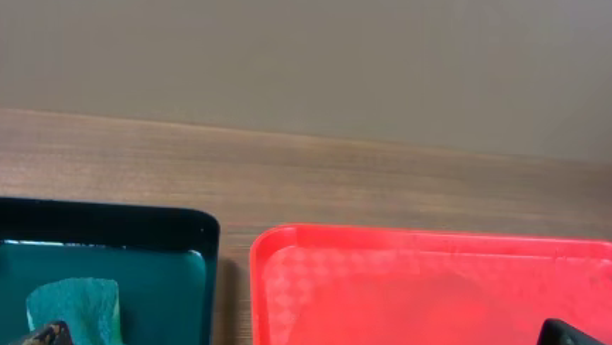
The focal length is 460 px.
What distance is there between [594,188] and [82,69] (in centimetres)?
68.3

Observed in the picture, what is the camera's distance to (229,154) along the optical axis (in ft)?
1.781

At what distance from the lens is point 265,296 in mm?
345

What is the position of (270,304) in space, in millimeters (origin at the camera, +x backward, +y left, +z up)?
(-339, 26, -98)

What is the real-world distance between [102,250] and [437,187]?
1.230 feet

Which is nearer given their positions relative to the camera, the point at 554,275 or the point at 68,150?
the point at 554,275

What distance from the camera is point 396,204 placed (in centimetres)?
50.3

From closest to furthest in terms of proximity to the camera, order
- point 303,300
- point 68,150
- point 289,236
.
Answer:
1. point 303,300
2. point 289,236
3. point 68,150

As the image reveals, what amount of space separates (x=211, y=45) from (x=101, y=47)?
127 millimetres

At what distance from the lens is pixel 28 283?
32.0 centimetres

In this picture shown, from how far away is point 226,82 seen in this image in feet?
1.895

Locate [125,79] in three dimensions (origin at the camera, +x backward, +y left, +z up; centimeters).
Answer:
(-56.0, 21.9, 11.2)

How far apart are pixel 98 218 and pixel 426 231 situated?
0.286m

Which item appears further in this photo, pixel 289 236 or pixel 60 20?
pixel 60 20

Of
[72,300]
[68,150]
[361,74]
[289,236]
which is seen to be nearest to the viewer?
[72,300]

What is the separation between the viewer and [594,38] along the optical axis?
61.1 cm

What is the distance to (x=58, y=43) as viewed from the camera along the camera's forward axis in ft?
1.737

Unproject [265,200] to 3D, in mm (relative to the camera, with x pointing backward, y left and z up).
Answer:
(-470, 42, -28)

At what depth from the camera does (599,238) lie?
0.506 metres

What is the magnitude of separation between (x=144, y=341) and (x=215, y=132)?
340mm

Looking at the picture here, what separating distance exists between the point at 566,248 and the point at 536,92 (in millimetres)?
270

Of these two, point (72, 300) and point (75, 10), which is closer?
point (72, 300)

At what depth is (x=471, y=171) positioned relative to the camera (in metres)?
0.609
